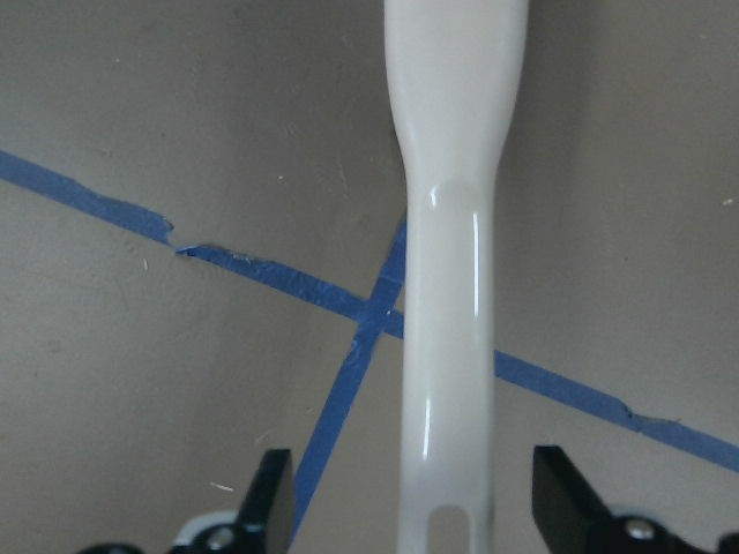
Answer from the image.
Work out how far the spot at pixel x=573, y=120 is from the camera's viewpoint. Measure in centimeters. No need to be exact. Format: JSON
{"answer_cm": 19}
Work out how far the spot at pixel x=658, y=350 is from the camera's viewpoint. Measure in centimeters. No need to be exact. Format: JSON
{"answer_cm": 21}
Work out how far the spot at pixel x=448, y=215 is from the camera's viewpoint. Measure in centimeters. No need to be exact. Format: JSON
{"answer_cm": 14}
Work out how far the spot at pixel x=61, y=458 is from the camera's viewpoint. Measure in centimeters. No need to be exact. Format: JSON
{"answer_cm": 21}
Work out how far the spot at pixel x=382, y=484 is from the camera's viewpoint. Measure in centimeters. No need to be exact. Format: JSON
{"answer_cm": 21}
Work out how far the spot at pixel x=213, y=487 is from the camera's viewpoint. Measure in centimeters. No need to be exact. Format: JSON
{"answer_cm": 22}
